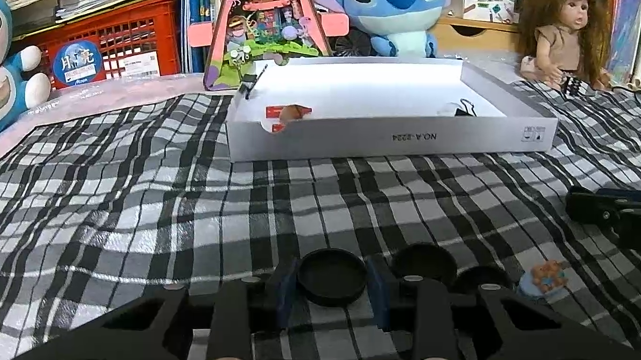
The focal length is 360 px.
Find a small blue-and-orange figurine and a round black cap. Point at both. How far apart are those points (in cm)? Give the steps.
Small blue-and-orange figurine: at (545, 280), depth ~ 16.1 cm
Round black cap: at (332, 277), depth ~ 16.7 cm
Offset across the image ~ 11.5 cm
Depth offset = 16.7 - 16.1 = 0.6 cm
Total distance = sqrt(offset across the image**2 + depth offset**2) = sqrt(11.5**2 + 0.6**2) = 11.5 cm
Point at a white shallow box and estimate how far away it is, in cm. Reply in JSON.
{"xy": [384, 138], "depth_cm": 27.8}
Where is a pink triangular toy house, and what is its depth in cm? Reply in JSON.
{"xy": [265, 7], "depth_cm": 43.0}
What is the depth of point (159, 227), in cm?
20.5
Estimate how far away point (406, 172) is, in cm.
26.3
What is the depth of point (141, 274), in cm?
17.3
